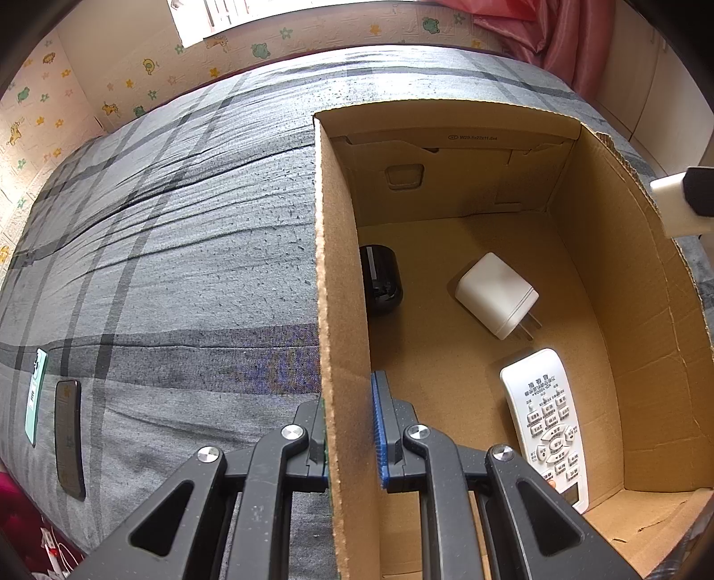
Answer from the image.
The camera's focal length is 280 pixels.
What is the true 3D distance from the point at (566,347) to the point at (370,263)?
Roughly 0.166 m.

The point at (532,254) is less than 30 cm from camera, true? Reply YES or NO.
YES.

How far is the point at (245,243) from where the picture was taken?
Roughly 0.248 m.

